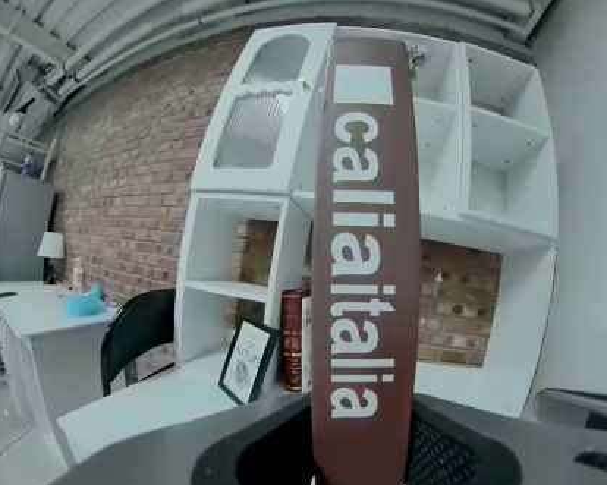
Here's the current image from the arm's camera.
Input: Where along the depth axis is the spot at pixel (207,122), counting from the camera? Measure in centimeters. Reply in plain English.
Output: From where the picture was taken, the spot at pixel (207,122) is about 110.4 cm away.
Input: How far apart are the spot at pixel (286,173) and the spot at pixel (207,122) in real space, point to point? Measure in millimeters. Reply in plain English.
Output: The real-world distance between the spot at pixel (286,173) and the spot at pixel (207,122) is approximately 853 mm.
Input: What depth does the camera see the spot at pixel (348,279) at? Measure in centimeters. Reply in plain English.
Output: The depth of the spot at pixel (348,279) is 7.7 cm.
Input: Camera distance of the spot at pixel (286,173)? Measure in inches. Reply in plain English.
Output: The spot at pixel (286,173) appears at a camera distance of 21.6 in.
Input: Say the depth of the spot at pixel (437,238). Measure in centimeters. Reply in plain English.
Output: From the lens, the spot at pixel (437,238) is about 62.3 cm away.
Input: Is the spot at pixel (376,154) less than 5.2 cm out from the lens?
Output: no
